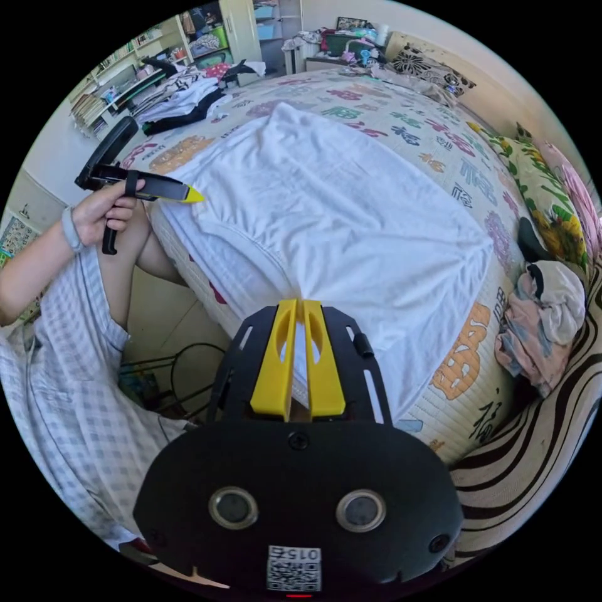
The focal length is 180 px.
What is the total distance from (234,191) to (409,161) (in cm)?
32.6

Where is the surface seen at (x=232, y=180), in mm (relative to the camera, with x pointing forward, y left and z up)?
(236, 108, 204)

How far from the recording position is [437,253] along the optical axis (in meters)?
0.197

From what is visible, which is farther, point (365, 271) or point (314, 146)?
point (314, 146)

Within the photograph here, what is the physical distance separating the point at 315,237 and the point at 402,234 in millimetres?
120

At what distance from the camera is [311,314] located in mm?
106

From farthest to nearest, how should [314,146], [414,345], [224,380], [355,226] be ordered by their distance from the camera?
[314,146]
[355,226]
[414,345]
[224,380]

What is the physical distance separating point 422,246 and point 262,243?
0.700 ft

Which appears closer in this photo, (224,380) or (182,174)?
(224,380)

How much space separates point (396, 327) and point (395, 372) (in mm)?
52

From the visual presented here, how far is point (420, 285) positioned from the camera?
18.3cm

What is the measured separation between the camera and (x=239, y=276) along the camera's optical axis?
20.7 centimetres

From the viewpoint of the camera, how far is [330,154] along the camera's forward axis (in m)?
0.235

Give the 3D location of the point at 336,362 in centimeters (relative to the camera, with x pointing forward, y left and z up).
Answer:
(7.5, -1.7, -2.6)

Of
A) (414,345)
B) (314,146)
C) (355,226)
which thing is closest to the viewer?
(414,345)

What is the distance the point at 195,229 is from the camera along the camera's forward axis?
224 millimetres

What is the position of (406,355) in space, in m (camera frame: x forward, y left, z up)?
(0.175, -0.124, -0.059)

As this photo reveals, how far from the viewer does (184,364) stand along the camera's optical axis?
2.219ft

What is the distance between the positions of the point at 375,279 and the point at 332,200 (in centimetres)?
12.3

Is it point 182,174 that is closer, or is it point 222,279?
point 222,279

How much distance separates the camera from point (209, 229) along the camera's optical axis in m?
0.218

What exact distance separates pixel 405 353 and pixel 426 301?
0.224 ft

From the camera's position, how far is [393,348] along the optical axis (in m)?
0.178
